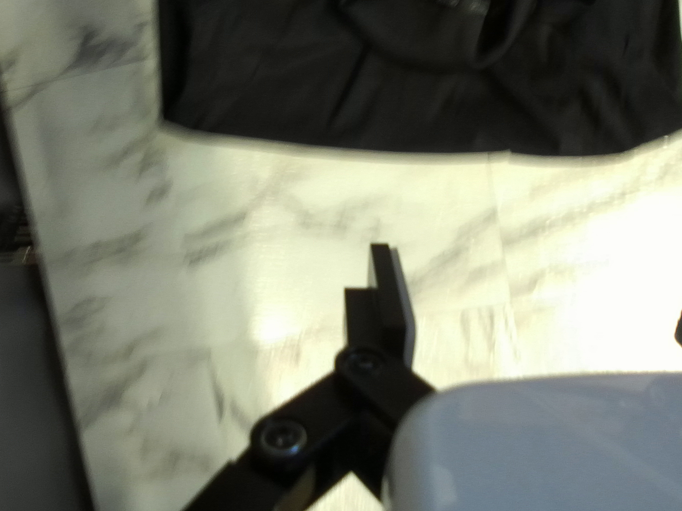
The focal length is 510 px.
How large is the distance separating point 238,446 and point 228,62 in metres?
0.386

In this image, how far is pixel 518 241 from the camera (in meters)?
0.487

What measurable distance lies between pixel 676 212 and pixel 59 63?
0.609 meters

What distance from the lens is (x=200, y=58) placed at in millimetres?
497

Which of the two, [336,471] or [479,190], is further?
[479,190]

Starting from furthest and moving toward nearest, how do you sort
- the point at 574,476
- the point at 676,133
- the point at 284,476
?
the point at 676,133, the point at 284,476, the point at 574,476

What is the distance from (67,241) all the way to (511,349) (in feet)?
1.512

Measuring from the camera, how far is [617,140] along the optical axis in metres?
0.466

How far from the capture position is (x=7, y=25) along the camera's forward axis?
0.514 m

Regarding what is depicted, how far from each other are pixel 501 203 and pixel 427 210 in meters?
0.068

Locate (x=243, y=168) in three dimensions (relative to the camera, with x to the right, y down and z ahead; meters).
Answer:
(-0.096, -0.086, 0.505)

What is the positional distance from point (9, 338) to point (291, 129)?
0.348m

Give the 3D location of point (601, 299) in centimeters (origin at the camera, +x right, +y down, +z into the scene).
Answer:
(24.2, 4.1, 48.4)

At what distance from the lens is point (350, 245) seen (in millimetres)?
502

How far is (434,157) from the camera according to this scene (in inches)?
19.25

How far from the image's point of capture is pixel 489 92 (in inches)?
18.83

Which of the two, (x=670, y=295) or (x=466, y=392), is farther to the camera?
(x=670, y=295)

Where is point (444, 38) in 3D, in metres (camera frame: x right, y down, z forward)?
(0.095, -0.200, 0.479)

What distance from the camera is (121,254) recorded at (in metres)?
0.522

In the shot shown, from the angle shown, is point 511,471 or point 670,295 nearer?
point 511,471

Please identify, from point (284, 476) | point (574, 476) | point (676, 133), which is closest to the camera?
point (574, 476)

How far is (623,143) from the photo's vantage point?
466 mm

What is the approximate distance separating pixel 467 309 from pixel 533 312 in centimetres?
6.1
